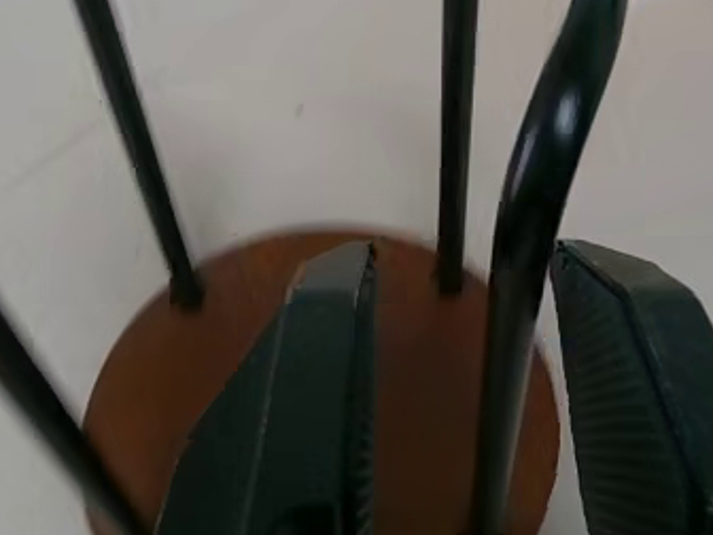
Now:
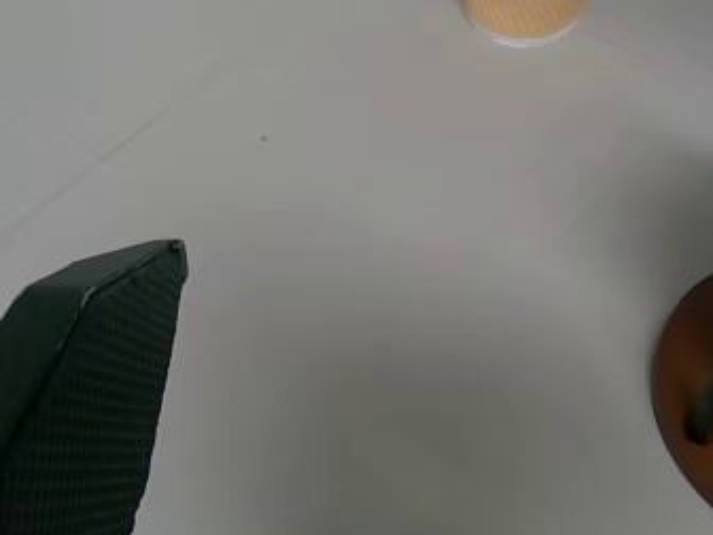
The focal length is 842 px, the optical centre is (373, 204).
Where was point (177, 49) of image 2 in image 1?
[178, 4]
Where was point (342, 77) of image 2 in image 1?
[398, 37]
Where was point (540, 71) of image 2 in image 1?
[658, 28]
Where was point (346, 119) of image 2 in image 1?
[409, 91]
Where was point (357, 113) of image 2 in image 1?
[422, 83]
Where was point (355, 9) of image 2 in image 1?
out of view
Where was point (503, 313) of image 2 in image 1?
hidden
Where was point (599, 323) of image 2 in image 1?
out of view
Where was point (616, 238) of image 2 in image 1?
out of view
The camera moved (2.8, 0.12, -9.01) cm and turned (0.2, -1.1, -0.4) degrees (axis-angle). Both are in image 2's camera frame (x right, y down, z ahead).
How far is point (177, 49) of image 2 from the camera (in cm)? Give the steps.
In image 1: (178, 4)
Lens distortion: small
Corrected for the turn = (178, 4) rotated by (-0.2, 1.1, 0.4) degrees = (196, 7)
Parallax in y = 7 − 49 = -42 px
Pixels from centre = 7 − 204 = -197 px
Depth = (focal length × move down − pixels from centre × move ahead) ÷ parallax = (842 × 0.12 − (-197) × (-9.01)) ÷ (-42) = (101.04 − 1774.97) ÷ (-42) = -1673.93 ÷ (-42) = 39.9 cm
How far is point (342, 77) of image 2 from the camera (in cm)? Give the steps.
In image 1: (398, 37)
Lens distortion: small
Corrected for the turn = (398, 37) rotated by (-0.2, 1.1, 0.4) degrees = (415, 40)
Parallax in x = 415 − 342 = 73 px
Pixels from centre = 415 − 373 = 42 px
Depth = (focal length × move right − pixels from centre × move ahead) ÷ parallax = (842 × 2.8 − 42 × (-9.01)) ÷ 73 = (2357.6 − (-378.42)) ÷ 73 = 2736.02 ÷ 73 = 37.5 cm
